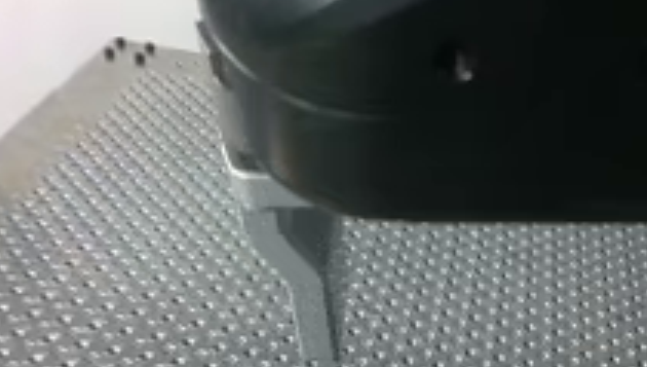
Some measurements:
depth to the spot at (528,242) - 74.1 cm
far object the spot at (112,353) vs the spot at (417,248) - the spot at (417,248)
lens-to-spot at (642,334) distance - 64.5 cm
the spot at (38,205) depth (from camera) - 73.4 cm
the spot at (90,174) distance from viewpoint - 78.0 cm
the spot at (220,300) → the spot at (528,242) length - 25.5 cm
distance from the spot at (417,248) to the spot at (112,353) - 24.7 cm
